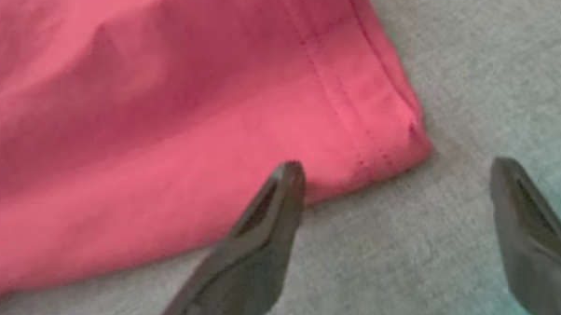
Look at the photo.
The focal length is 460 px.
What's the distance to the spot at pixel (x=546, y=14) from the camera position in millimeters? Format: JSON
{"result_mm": 115}
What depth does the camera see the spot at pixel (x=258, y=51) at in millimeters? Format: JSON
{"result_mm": 138}
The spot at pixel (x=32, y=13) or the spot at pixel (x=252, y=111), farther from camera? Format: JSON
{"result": "spot at pixel (x=32, y=13)"}
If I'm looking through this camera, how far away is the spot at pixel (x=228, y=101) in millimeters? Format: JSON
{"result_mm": 142}
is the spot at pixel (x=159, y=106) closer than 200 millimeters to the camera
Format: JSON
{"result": true}
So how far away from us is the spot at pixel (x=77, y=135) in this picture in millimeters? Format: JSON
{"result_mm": 149}
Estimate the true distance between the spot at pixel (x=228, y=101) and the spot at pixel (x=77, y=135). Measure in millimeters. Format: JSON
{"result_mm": 44}
